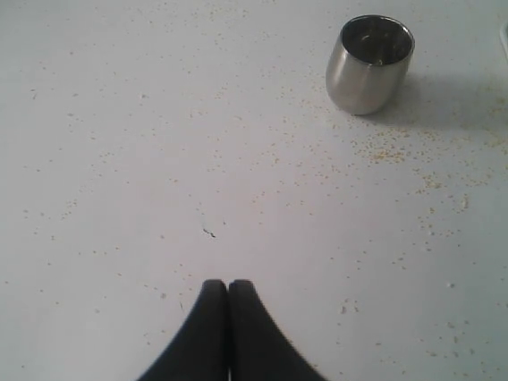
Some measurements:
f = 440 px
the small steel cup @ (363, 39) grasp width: 6.9 centimeters
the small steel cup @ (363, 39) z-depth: 43.8 centimeters
